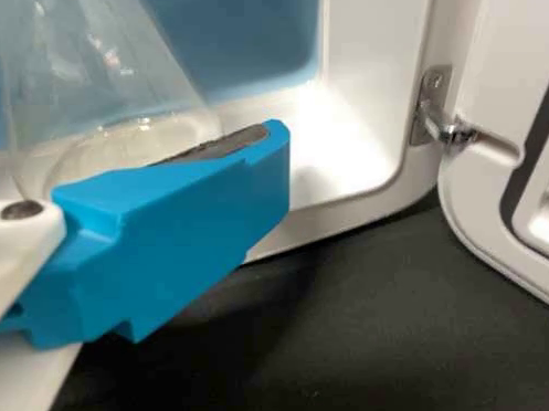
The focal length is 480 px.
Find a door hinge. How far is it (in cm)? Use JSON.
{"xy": [432, 123], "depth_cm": 17.3}
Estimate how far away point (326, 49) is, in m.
0.229
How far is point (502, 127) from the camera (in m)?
0.157
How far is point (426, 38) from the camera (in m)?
0.157
